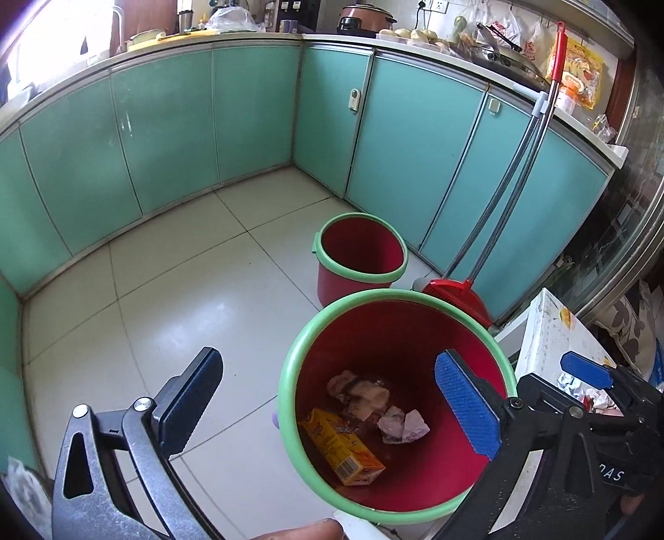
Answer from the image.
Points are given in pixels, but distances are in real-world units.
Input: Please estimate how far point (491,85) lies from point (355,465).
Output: Approx. 89.7 cm
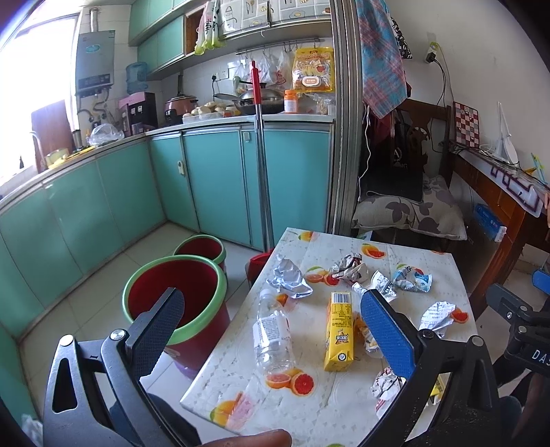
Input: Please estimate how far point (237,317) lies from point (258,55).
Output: Approx. 156.2 cm
